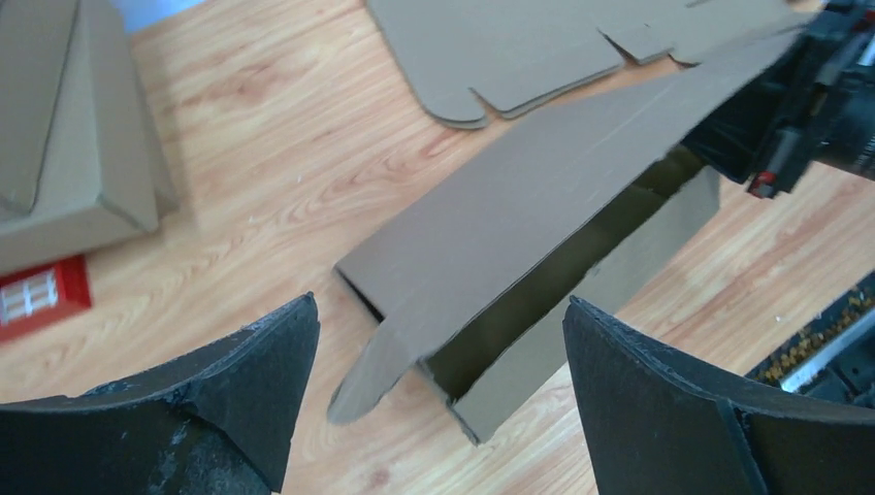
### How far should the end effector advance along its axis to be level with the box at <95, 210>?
Approximately 15.2 cm.

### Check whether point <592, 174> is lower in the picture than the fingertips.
No.

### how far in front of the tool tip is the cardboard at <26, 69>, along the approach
Approximately 23.1 cm.

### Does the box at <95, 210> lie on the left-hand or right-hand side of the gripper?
Left.

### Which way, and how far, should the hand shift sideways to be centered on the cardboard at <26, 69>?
31.2 cm to the left.

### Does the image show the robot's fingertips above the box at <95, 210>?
No.

